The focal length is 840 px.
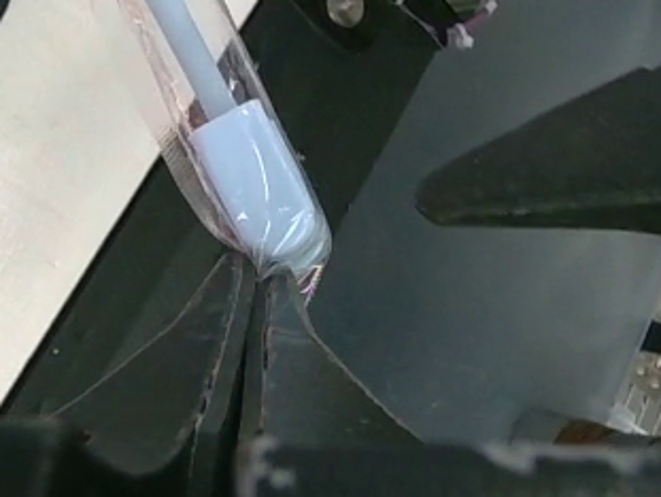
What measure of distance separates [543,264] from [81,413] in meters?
0.655

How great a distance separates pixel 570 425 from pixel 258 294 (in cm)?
61.7

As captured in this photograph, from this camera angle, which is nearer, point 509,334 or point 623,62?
point 509,334

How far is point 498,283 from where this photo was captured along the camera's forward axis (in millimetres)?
673

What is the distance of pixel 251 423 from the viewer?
0.078 metres

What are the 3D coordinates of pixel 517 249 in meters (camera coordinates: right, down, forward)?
(0.149, 0.000, 0.683)

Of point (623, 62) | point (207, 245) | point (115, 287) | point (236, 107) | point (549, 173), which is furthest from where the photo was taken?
point (623, 62)

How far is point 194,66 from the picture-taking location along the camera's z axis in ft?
0.471

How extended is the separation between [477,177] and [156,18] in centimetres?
7.3

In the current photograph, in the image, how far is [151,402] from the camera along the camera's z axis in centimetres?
8.4

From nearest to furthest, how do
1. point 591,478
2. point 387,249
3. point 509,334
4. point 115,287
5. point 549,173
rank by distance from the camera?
point 591,478
point 549,173
point 115,287
point 387,249
point 509,334

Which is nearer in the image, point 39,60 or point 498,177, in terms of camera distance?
point 498,177

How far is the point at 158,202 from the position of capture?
48.3 cm

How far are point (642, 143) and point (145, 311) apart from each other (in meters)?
0.365

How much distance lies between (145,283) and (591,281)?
428 mm

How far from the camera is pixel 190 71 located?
0.144 m

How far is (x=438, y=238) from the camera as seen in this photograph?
24.68 inches

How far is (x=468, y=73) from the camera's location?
2.055 ft

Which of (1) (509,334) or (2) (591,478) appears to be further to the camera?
(1) (509,334)

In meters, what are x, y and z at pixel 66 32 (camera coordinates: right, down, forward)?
(-0.142, -0.116, 0.435)

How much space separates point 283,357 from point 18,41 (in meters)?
0.379

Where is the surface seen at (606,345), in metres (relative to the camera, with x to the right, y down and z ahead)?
(0.247, 0.085, 0.772)

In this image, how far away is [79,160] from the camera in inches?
17.72
